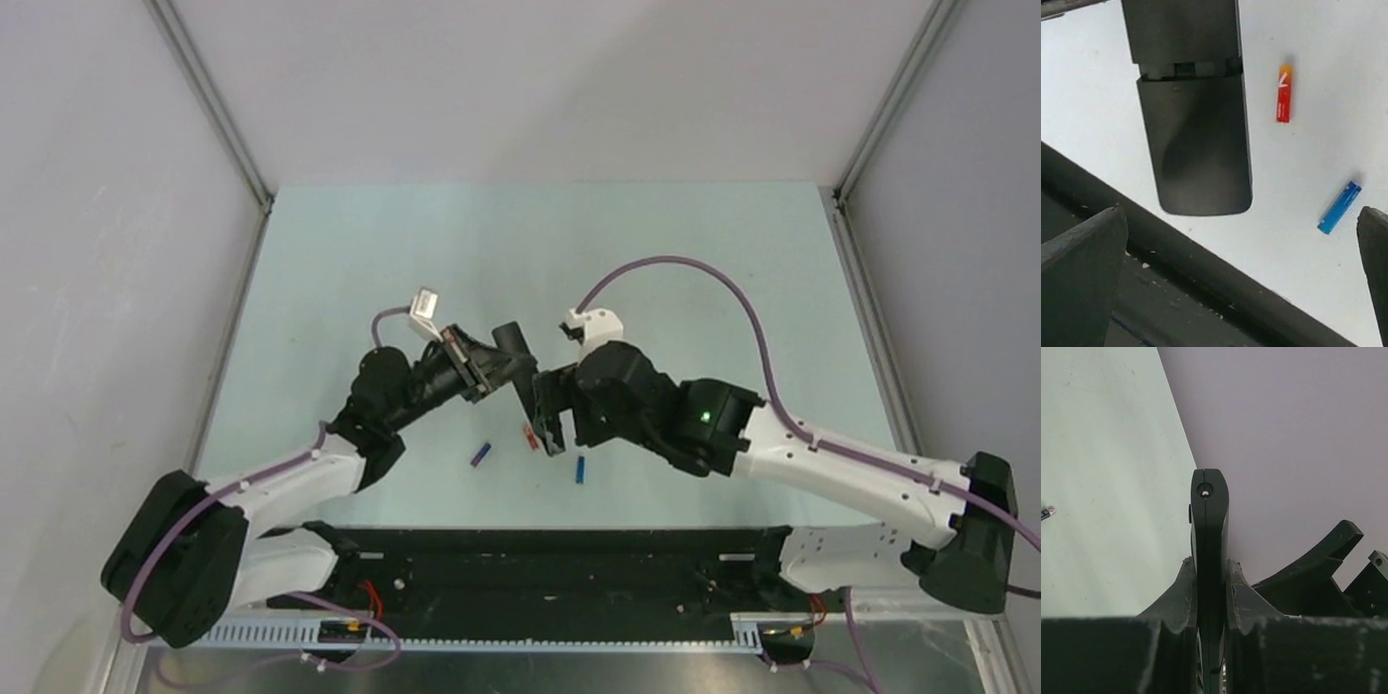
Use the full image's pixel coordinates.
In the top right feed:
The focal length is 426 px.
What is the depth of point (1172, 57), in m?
0.145
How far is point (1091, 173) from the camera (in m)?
0.378
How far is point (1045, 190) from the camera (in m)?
0.393
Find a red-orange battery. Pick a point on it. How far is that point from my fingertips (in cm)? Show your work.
Where the fingertips would meet: pixel (1240, 217), depth ≈ 14.9 cm
Red-orange battery: pixel (1283, 94), depth ≈ 31.9 cm
Forward = object depth − fingertip depth = 31.9 − 14.9 = 17.0 cm
Right of the fingertips ≈ 3.0 cm
Down from the fingertips ≈ -7.3 cm
Straight-line distance = √(forward² + right² + down²) = √(17.0² + 3.0² + (-7.3)²) = 18.7 cm
